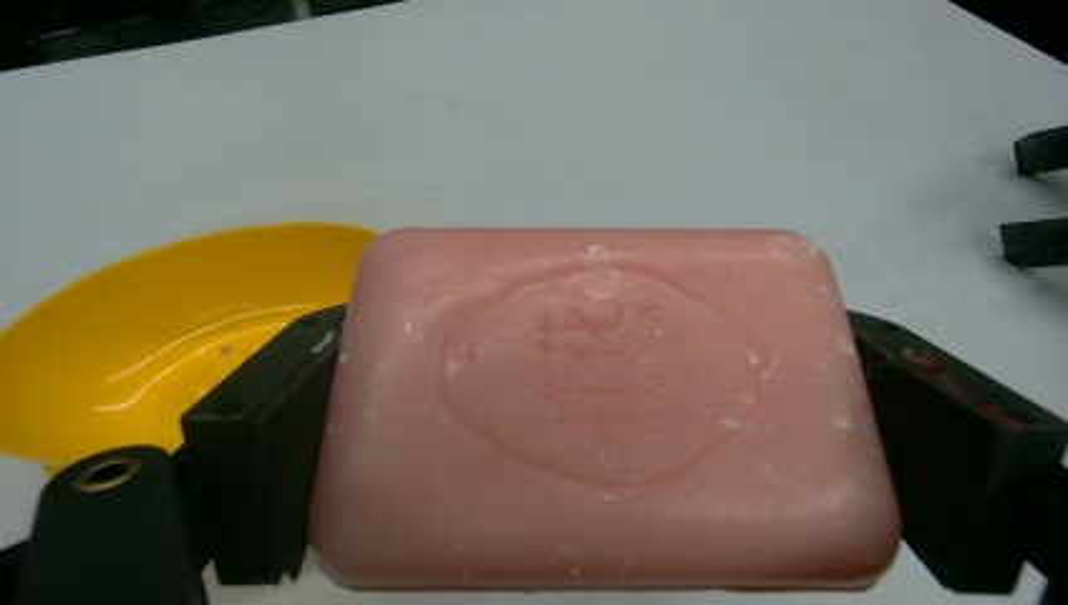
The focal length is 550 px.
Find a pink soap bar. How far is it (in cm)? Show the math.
Position in the image: (603, 432)
Endpoints: (331, 409), (870, 409)
Span in the image = 870 - 331 = 539 px
Physical span: about 7.4 cm
Distance = focal length * physical span / span in the image = 550 * 7.4 / 539 = 7.6 cm
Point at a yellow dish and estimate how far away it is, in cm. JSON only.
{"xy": [134, 339], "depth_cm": 17.7}
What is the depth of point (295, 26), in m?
0.352
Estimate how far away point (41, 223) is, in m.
0.247
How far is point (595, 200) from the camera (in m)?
0.279
